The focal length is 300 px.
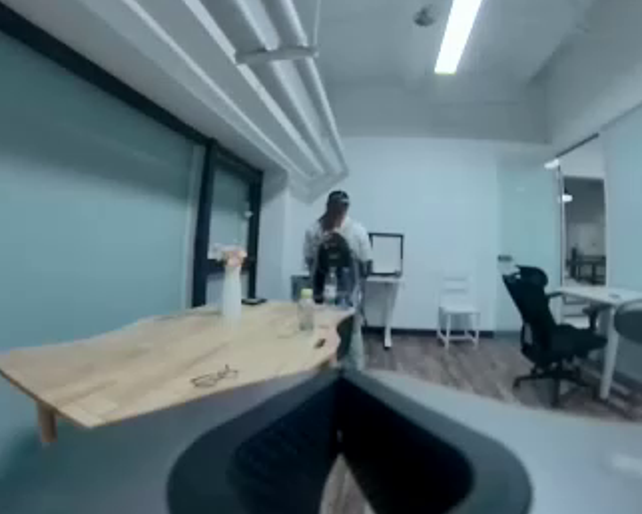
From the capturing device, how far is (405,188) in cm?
389.9

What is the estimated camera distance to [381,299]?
368.9cm

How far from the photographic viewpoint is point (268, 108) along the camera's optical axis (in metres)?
1.96

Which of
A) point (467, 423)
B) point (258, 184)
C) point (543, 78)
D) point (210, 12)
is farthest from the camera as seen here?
point (543, 78)

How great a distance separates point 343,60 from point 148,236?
317.8cm

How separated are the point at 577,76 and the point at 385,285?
3.63m

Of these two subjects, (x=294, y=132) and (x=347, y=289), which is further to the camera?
(x=294, y=132)

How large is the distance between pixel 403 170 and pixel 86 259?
369.3 centimetres

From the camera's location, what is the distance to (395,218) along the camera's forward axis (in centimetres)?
392.1

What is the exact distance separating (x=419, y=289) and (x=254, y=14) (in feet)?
11.69

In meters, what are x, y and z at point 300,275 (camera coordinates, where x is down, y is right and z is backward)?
(0.228, -0.250, -3.587)

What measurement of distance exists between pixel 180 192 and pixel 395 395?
207.6cm

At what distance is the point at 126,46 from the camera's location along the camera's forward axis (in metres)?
0.89

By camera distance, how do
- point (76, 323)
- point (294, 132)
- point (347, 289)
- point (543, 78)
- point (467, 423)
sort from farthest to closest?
point (543, 78) > point (294, 132) > point (347, 289) > point (76, 323) > point (467, 423)

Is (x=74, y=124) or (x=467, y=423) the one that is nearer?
(x=467, y=423)

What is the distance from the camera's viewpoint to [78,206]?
113.9cm

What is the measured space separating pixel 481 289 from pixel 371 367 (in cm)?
198.0

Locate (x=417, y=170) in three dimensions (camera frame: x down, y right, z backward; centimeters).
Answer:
(-117.7, 132.1, -387.5)

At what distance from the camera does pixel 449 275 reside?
12.513ft

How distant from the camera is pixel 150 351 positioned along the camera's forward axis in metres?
0.85

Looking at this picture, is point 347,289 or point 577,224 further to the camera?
point 577,224

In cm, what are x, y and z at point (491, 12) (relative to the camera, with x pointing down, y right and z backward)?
(-253.6, 178.6, -229.2)

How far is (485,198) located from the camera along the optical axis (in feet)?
12.27
